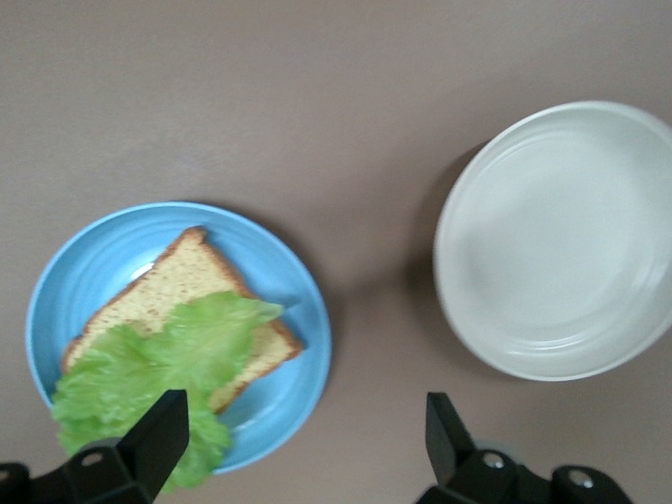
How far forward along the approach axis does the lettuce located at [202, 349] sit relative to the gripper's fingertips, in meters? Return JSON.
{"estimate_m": 0.10}
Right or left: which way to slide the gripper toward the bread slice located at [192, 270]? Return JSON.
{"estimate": "left"}
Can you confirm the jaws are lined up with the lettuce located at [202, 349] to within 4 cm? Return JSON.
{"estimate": false}
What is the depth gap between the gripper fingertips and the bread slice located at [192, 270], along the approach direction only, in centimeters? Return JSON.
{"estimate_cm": 11}
